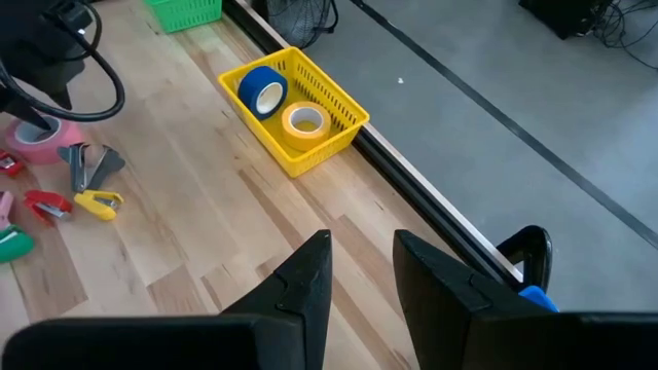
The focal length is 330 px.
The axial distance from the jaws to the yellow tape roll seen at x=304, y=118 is 13.1 inches.
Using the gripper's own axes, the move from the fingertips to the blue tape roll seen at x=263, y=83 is 3.7 inches to the left, 1.2 inches up and 12.0 inches forward.
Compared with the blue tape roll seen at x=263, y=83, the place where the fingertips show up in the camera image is lower.
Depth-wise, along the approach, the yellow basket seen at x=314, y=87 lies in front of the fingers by 13.9 inches.
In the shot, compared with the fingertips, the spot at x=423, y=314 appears lower.
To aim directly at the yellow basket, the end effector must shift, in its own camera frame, up.
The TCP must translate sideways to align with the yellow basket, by 1.5 inches to the left.
